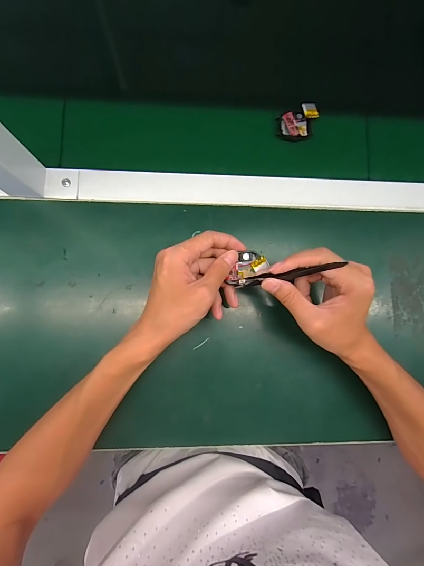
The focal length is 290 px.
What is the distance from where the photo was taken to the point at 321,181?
1.270ft

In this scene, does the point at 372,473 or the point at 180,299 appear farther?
the point at 372,473

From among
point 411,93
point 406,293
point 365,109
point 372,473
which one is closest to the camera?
point 406,293

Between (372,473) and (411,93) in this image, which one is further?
(372,473)

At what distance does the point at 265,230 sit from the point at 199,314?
0.531ft

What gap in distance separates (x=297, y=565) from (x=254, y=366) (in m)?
0.179

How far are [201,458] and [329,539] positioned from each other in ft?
0.584

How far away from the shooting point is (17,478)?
277 millimetres

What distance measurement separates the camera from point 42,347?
0.350 metres

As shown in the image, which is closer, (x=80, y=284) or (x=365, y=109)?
(x=80, y=284)

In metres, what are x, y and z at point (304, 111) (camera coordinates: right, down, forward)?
(0.123, -0.229, 0.392)

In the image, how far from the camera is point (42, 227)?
0.362 meters

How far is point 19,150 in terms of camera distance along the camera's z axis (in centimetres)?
31.1

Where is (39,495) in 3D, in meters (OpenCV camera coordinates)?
(-0.167, 0.206, 0.285)

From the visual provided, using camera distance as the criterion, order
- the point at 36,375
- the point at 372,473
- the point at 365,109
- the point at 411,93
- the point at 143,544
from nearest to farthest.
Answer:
the point at 143,544
the point at 36,375
the point at 411,93
the point at 365,109
the point at 372,473

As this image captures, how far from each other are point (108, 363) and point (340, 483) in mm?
1140

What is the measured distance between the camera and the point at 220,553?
28.2 centimetres

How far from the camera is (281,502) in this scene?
14.30 inches

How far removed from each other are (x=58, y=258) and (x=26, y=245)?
4.4cm

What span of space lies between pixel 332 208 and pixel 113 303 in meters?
0.310

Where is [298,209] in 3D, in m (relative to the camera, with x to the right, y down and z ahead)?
(0.115, -0.097, 0.390)

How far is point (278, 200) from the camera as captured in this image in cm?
38.5

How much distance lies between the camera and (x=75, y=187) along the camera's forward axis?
1.213 feet
